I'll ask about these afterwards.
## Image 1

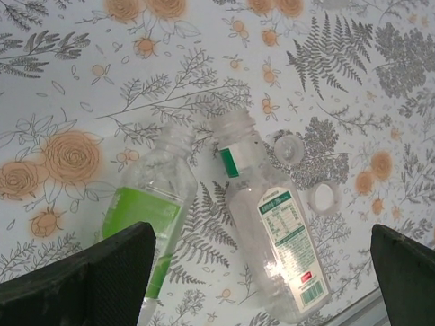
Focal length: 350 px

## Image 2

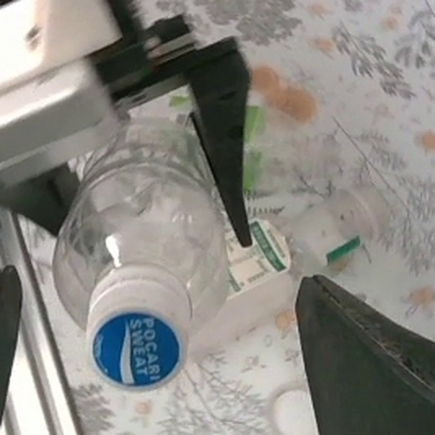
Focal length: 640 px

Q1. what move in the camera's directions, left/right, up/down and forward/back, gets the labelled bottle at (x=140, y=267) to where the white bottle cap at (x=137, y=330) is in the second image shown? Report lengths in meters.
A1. 0.000 to the left; 0.015 down; 0.017 back

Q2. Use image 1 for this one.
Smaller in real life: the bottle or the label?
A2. label

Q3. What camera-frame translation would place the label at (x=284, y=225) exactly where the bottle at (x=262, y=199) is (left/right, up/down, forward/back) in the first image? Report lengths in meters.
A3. 0.020 to the left; 0.024 up; 0.009 back

